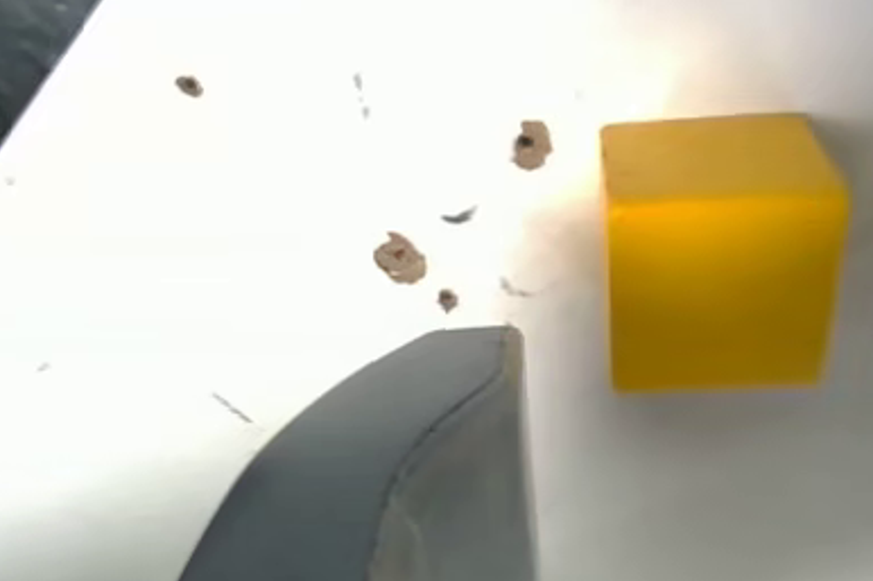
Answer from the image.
Quick check: the yellow cube wider than 6.2 centimetres?

no

Estimate the distance from the camera to the yellow cube. Answer in a sentence.

It's about 14.7 centimetres away.

